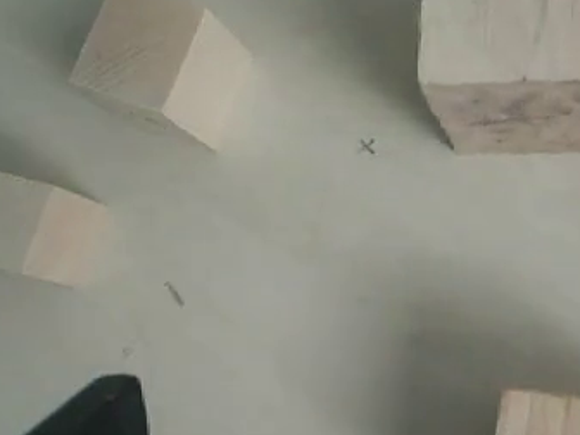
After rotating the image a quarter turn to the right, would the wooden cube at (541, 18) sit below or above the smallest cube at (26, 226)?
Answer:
below
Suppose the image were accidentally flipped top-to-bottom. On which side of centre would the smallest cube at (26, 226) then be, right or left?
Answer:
left
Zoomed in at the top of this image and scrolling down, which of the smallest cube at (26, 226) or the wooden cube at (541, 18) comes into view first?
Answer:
the wooden cube
